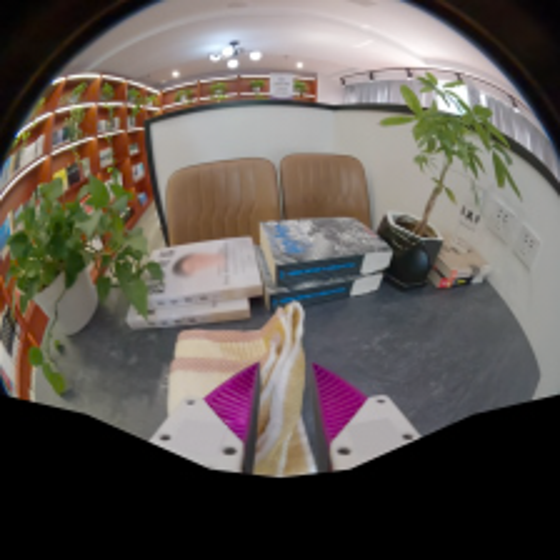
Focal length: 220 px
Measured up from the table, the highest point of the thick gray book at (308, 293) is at 4.3 cm.
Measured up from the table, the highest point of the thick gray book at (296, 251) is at 8.5 cm.
